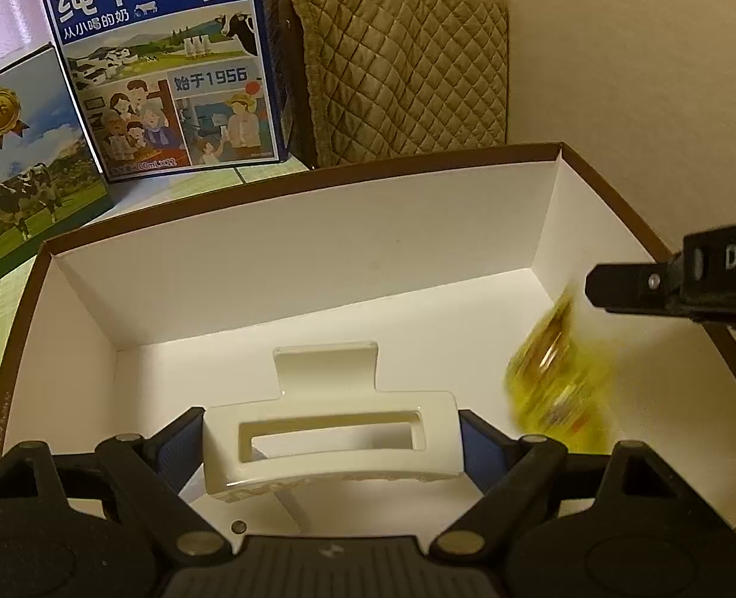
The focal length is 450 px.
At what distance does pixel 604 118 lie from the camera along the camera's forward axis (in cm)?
60.4

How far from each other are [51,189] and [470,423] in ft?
1.47

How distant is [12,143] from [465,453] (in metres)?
0.45

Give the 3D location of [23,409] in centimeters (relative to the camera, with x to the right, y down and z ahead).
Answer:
(-16.7, 5.4, 16.5)

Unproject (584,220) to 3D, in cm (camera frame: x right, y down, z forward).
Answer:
(14.4, -5.2, 26.8)

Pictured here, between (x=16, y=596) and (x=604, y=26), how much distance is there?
773 mm

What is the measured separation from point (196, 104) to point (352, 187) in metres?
0.26

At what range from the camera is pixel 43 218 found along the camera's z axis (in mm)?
371

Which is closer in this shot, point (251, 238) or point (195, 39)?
point (251, 238)

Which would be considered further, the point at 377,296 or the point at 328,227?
the point at 377,296

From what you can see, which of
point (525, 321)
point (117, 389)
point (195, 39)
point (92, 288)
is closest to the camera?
point (92, 288)

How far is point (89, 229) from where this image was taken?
0.748ft

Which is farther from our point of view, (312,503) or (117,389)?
(117,389)

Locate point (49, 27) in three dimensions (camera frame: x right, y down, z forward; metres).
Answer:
(-0.318, -0.284, 0.306)

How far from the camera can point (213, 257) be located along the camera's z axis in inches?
10.38

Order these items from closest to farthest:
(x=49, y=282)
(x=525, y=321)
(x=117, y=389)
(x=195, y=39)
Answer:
(x=49, y=282), (x=117, y=389), (x=525, y=321), (x=195, y=39)

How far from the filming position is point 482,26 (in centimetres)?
61.8

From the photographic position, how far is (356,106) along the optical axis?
572 millimetres

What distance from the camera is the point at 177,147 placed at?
439 mm

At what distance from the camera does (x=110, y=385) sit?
277 millimetres

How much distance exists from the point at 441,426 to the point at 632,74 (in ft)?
2.16

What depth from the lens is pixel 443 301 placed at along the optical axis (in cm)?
33.2

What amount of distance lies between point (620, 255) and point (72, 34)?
51.5 cm
